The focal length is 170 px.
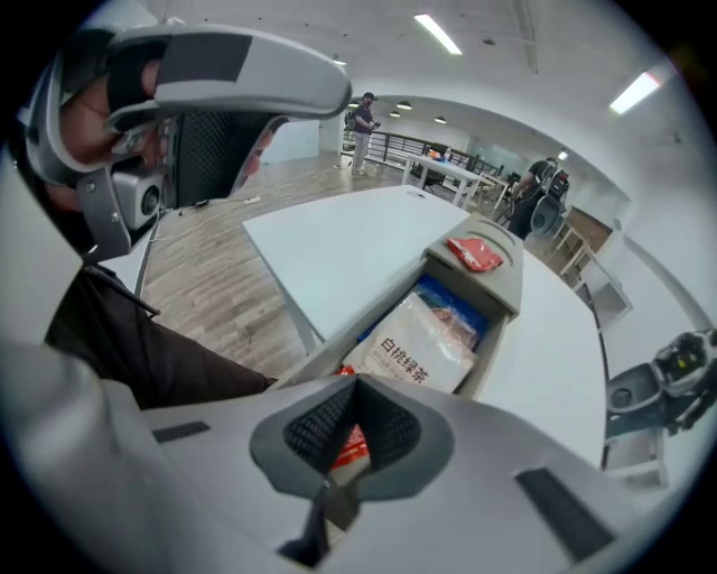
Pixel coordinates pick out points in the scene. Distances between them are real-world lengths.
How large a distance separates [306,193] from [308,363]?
2782 millimetres

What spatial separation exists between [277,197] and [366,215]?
8.087 ft

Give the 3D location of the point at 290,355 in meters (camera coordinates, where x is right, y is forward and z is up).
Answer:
(-0.390, 0.873, -0.363)

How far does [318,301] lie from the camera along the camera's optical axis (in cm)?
18.9

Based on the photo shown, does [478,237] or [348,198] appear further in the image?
[348,198]

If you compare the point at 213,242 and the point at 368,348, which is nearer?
the point at 368,348

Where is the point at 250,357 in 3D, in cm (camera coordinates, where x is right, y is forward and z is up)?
(-62.3, 82.4, -37.4)

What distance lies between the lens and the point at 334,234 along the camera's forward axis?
28.2 centimetres

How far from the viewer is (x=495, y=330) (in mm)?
138

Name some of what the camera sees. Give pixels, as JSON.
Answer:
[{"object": "small red packet", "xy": [350, 447]}]

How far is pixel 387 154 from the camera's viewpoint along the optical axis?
4.33m

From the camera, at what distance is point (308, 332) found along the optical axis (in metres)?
0.69

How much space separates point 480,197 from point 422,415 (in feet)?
15.79

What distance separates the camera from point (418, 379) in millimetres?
124

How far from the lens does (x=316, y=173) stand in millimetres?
3111

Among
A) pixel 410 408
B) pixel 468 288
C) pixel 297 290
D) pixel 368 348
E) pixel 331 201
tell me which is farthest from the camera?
pixel 331 201

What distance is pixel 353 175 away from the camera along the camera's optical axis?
319.5 centimetres

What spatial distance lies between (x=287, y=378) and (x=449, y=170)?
215.8 centimetres
